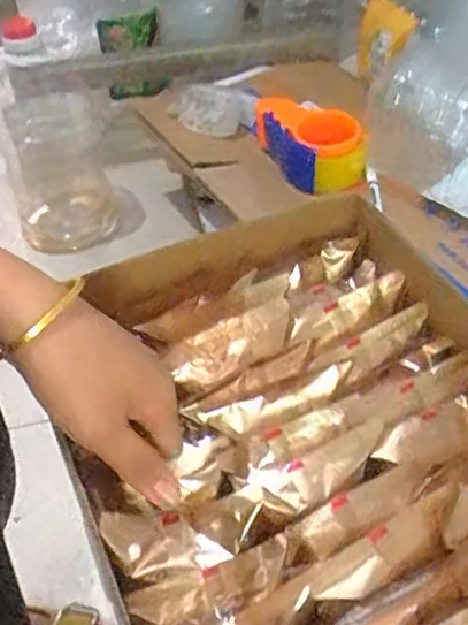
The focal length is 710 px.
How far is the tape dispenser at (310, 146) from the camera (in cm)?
91.9
